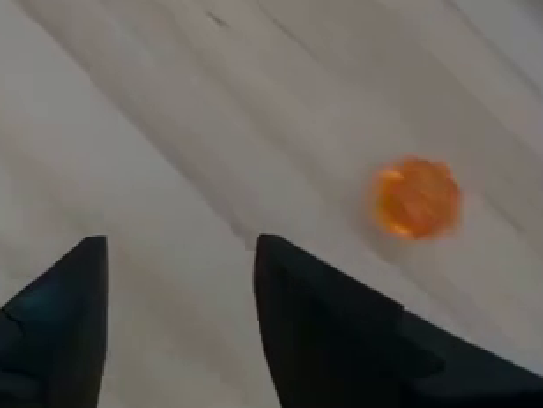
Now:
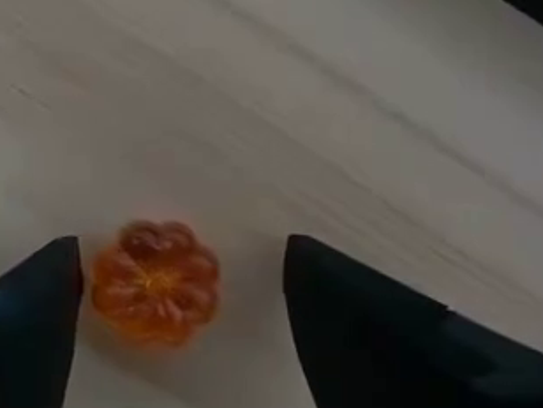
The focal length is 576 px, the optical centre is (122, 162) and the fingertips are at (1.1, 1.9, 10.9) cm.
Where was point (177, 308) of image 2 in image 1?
[425, 215]
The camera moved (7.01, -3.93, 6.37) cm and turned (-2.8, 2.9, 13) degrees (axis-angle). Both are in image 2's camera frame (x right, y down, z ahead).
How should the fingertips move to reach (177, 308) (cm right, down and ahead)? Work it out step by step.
Match in image 1: (425, 215)
Lens distortion: small
Corrected for the turn = (425, 215) rotated by (2.8, -2.9, -13) degrees = (390, 122)
Disparity in x = 390 − 177 = 213 px
Pixels from centre = 390 − 122 = 268 px
Depth = (focal length × move right − pixels from centre × move ahead) ÷ disparity = (576 × 7.01 − 268 × 6.37) ÷ 213 = (4037.76 − 1707.16) ÷ 213 = 2330.6 ÷ 213 = 10.9 cm
Right of the camera = (x − centre x) × depth ÷ focal length = (177 − 122) × 10.9 ÷ 576 = 1.0 cm
Down from the camera = (y − centre y) × depth ÷ focal length = (308 − 162) × 10.9 ÷ 576 = 2.8 cm
Offset = (right, down, depth) − fingertips = (1.0, 2.8, 10.9) − (1.1, 1.9, 10.9) = (-0.1, 0.9, 0.0) cm
Between the fingers? yes
